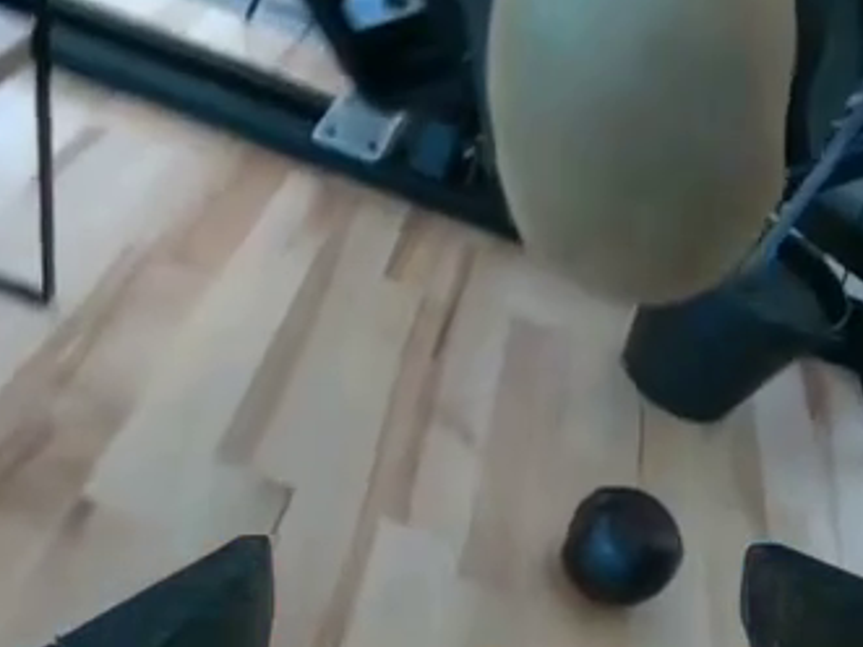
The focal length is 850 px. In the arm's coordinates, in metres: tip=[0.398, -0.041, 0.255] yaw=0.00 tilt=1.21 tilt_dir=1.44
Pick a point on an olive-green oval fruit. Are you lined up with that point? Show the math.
Olive-green oval fruit: at (640, 66)
Where the gripper would land, going straight down: below the picture
Error right in the picture ≈ 0.003 m
Error up in the picture ≈ 0.052 m
Picture right, in the arm's axes = (cos(yaw), sin(yaw)) = (cos(0.00), sin(0.00)) = (1.000, 0.000)
Picture up, in the arm's axes = (-sin(yaw), cos(yaw)) = (0.000, 1.000)
Move = error right × picture right + error up × picture up = 0.003 × (1.000, 0.000) + 0.052 × (0.000, 1.000) = (0.003, 0.052) m
Target = tip + move = (0.398, -0.041) + (0.003, 0.052) = (0.401, 0.011) m
Length of the move = √(0.003² + 0.052²) = 0.052 m
Lined up (within 0.02 m)? 0.052 ≥ 0.02, so no
